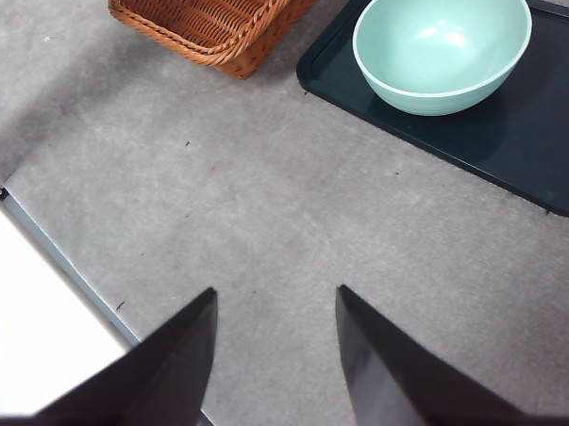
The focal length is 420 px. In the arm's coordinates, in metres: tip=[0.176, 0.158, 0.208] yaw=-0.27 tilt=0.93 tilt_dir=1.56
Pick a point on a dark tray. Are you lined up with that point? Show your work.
Dark tray: at (509, 139)
Spot straight below the gripper: (368, 379)
Offset right in the picture ≈ 0.121 m
Offset up in the picture ≈ 0.160 m
Picture right, in the arm's axes = (cos(yaw), sin(yaw)) = (cos(-0.27), sin(-0.27)) = (0.964, -0.267)
Picture up, in the arm's axes = (-sin(yaw), cos(yaw)) = (0.267, 0.964)
Move = offset right × picture right + offset up × picture up = 0.121 × (0.964, -0.267) + 0.160 × (0.267, 0.964) = (0.159, 0.122) m
Target = tip + move = (0.176, 0.158) + (0.159, 0.122) = (0.335, 0.280) m
Length of the move = √(0.159² + 0.122²) = 0.200 m
Lined up (within 0.02 m)? 0.200 ≥ 0.02, so no
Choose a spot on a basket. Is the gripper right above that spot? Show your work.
Basket: at (224, 21)
Spot straight below the gripper: (368, 379)
Offset right in the picture ≈ -0.112 m
Offset up in the picture ≈ 0.355 m
Picture right, in the arm's axes = (cos(yaw), sin(yaw)) = (cos(-0.27), sin(-0.27)) = (0.964, -0.267)
Picture up, in the arm's axes = (-sin(yaw), cos(yaw)) = (0.267, 0.964)
Move = offset right × picture right + offset up × picture up = -0.112 × (0.964, -0.267) + 0.355 × (0.267, 0.964) = (-0.013, 0.372) m
Target = tip + move = (0.176, 0.158) + (-0.013, 0.372) = (0.163, 0.530) m
Length of the move = √((-0.013)² + 0.372²) = 0.372 m
Lined up (within 0.02 m)? 0.372 ≥ 0.02, so no
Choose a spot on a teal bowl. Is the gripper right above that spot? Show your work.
Teal bowl: at (440, 39)
Spot straight below the gripper: (368, 379)
Offset right in the picture ≈ 0.090 m
Offset up in the picture ≈ 0.260 m
Picture right, in the arm's axes = (cos(yaw), sin(yaw)) = (cos(-0.27), sin(-0.27)) = (0.964, -0.267)
Picture up, in the arm's axes = (-sin(yaw), cos(yaw)) = (0.267, 0.964)
Move = offset right × picture right + offset up × picture up = 0.090 × (0.964, -0.267) + 0.260 × (0.267, 0.964) = (0.156, 0.227) m
Target = tip + move = (0.176, 0.158) + (0.156, 0.227) = (0.332, 0.385) m
Length of the move = √(0.156² + 0.227²) = 0.275 m
Lined up (within 0.02 m)? 0.275 ≥ 0.02, so no
